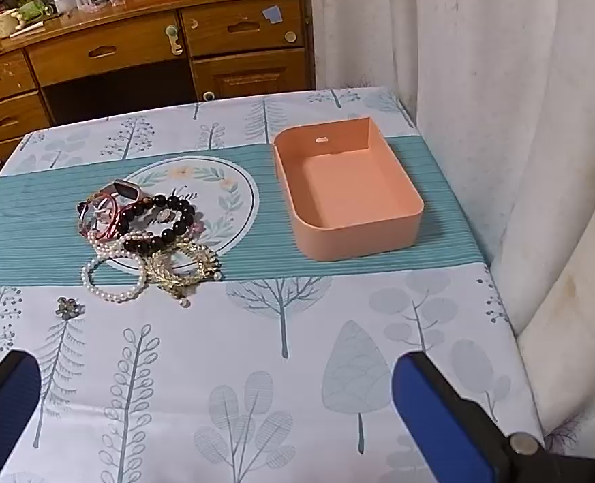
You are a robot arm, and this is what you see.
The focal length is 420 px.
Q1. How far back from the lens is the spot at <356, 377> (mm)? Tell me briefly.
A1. From the lens, the spot at <356, 377> is about 328 mm away.

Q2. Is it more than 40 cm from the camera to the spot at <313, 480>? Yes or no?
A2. No

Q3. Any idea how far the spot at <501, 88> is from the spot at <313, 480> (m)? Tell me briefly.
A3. The spot at <501, 88> and the spot at <313, 480> sit about 0.39 m from each other.

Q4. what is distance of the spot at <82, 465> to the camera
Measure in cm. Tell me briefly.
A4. The camera sees the spot at <82, 465> at a depth of 27 cm.

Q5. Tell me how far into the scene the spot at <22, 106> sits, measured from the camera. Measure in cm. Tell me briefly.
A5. The depth of the spot at <22, 106> is 109 cm.

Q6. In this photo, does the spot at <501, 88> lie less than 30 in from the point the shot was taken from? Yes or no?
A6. Yes

